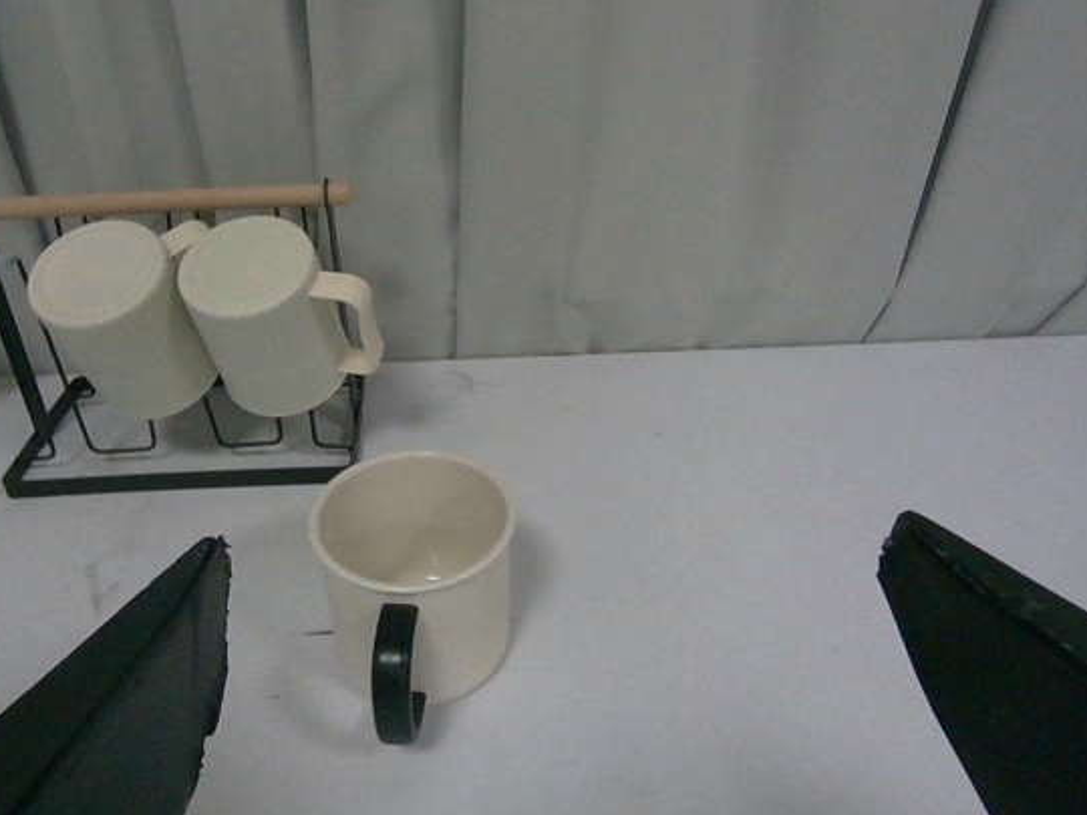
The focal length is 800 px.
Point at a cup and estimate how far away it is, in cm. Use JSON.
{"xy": [409, 528], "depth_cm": 43.1}
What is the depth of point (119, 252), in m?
0.431
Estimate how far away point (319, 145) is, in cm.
50.9
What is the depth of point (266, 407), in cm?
47.5
